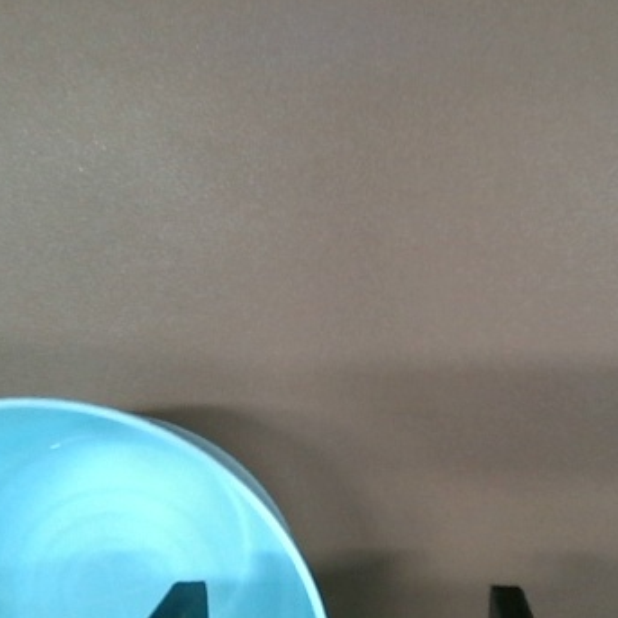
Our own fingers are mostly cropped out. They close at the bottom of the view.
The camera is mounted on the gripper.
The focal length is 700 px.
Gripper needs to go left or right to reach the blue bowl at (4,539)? Left
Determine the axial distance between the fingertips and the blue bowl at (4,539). Approx. 13mm
